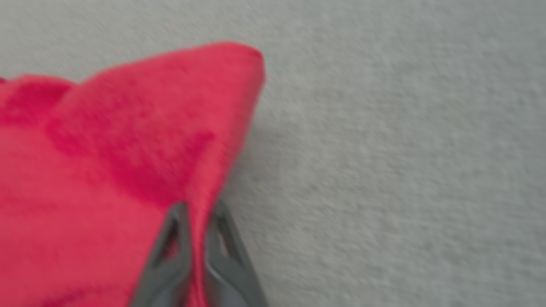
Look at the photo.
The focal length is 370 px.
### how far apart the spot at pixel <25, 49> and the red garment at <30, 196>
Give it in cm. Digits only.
16.9

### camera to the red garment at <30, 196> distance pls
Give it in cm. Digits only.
12.0

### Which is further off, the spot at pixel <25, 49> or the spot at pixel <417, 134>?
spot at pixel <25, 49>

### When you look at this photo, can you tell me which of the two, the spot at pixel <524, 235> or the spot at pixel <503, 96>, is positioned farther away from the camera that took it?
spot at pixel <503, 96>

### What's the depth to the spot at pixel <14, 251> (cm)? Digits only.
10.5

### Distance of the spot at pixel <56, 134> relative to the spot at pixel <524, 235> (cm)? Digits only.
16.4

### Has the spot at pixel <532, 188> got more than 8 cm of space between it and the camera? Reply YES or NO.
YES

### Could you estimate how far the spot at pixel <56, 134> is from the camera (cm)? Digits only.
13.8

